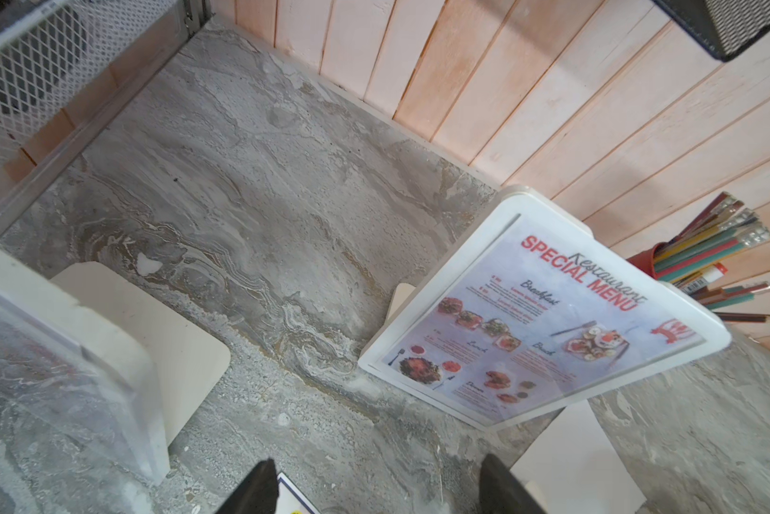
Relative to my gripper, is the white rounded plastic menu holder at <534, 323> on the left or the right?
right
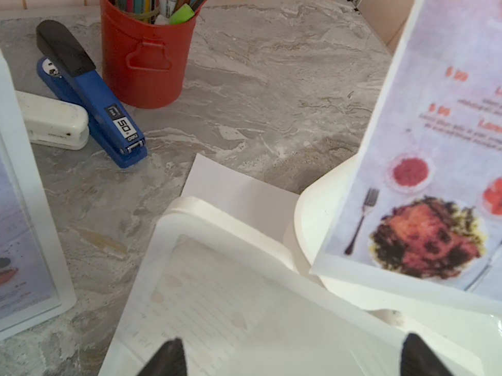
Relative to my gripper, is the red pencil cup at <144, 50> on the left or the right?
left
